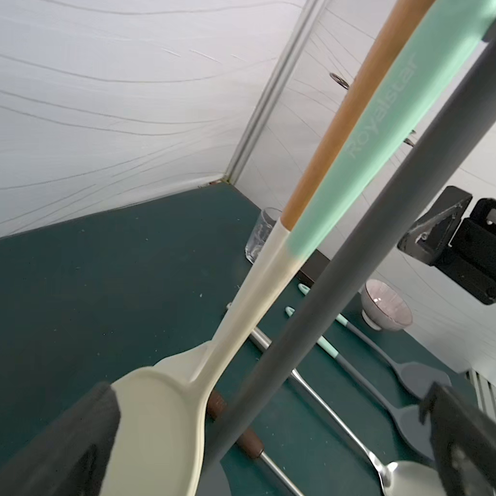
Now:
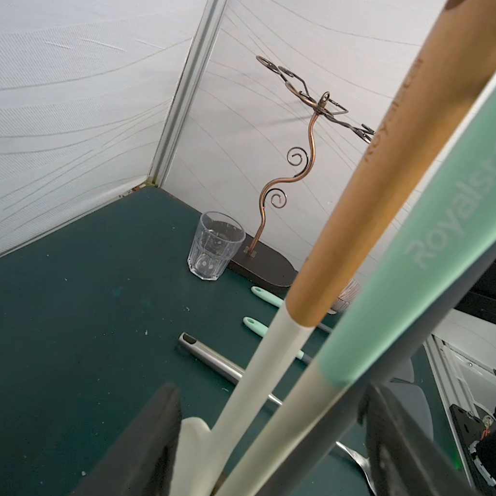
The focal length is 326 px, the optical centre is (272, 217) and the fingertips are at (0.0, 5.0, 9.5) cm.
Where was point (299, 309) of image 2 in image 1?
[287, 216]
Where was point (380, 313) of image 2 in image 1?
[329, 194]
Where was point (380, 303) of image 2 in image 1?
[333, 184]
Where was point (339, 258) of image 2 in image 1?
[317, 174]
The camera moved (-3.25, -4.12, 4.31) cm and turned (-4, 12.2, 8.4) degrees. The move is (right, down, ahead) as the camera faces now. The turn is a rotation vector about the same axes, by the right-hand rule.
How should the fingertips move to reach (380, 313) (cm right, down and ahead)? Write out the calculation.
In image 1: (329, 194)
Lens distortion: small
Without the rotation = (329, 194) rotated by (4, -12.2, -8.4) degrees = (254, 168)
Parallax in y = 168 − 313 = -145 px
Pixels from centre = 168 − 217 = -49 px
Depth = (focal length × move down − pixels from centre × move ahead) ÷ parallax = (326 × (-4.12) − (-49) × 4.31) ÷ (-145) = (-1343.12 − (-211.19)) ÷ (-145) = -1131.93 ÷ (-145) = 7.8 cm
Right of the camera ≈ 2.6 cm
Down from the camera ≈ 2.1 cm
From the fingertips = (right, down, depth) − fingertips = (2.6, 2.1, 7.8) − (0.0, 5.0, 9.5) = (2.6, -2.9, -1.7) cm
Would closing now pinch that exact spot? no
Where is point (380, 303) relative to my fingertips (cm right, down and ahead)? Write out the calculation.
In image 1: (333, 184)
Lens distortion: small
Without the rotation = (333, 184) rotated by (4, -12.2, -8.4) degrees = (256, 158)
Parallax in y = 158 − 303 = -145 px
Pixels from centre = 158 − 217 = -59 px
Depth = (focal length × move down − pixels from centre × move ahead) ÷ parallax = (326 × (-4.12) − (-59) × 4.31) ÷ (-145) = (-1343.12 − (-254.29)) ÷ (-145) = -1088.83 ÷ (-145) = 7.5 cm
Right of the camera = (x − centre x) × depth ÷ focal length = (380 − 272) × 7.5 ÷ 326 = 2.5 cm
Down from the camera = (y − centre y) × depth ÷ focal length = (303 − 217) × 7.5 ÷ 326 = 2.0 cm
From the fingertips = (right, down, depth) − fingertips = (2.5, 2.0, 7.5) − (0.0, 5.0, 9.5) = (2.5, -3.0, -2.0) cm
Would closing now pinch that exact spot? no
